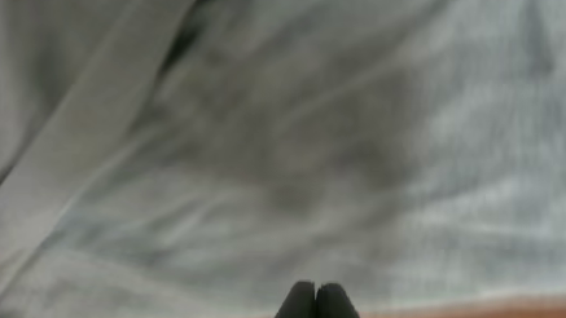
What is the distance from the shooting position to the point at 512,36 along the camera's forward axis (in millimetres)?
80

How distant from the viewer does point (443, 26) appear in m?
0.085

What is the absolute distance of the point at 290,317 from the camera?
0.074 metres

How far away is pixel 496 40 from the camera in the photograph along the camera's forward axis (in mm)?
82

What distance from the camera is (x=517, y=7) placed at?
0.078 meters

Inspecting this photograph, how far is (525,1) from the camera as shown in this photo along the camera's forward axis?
76 millimetres

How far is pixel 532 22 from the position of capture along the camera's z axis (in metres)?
0.077

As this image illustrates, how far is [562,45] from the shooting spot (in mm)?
77
